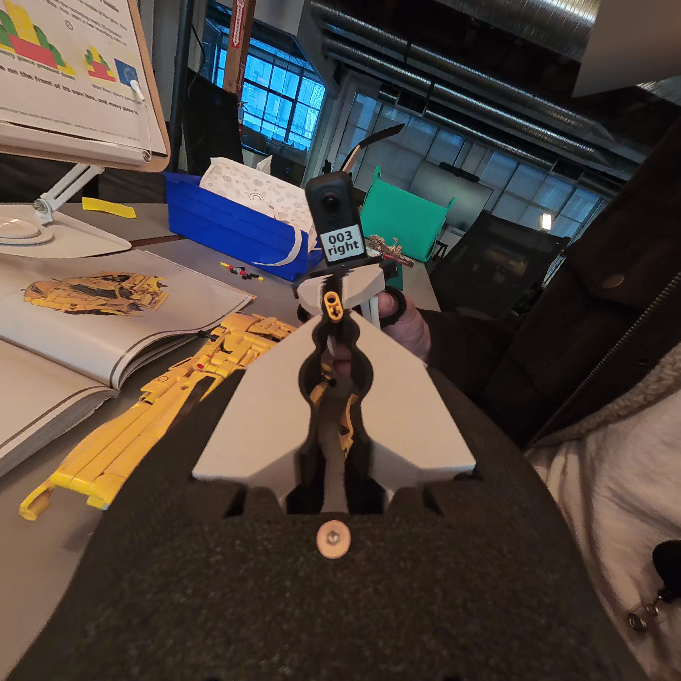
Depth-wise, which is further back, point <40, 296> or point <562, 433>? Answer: point <562, 433>
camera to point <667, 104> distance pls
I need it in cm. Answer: 354.6
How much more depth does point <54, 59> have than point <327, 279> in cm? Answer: 7.6
